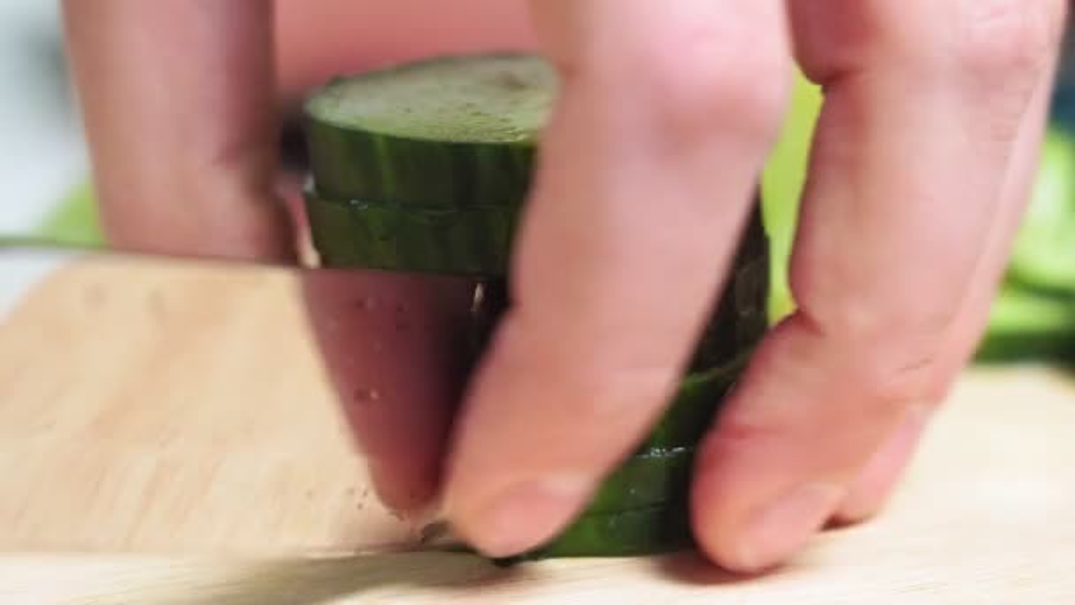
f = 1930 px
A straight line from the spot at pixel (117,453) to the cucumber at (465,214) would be 4.6 cm long.
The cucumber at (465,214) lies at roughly 18.6 cm from the camera.
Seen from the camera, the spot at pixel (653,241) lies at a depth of 15.5 cm.
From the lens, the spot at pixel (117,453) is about 20.1 cm away.
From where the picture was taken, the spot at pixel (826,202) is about 17.0 cm away.
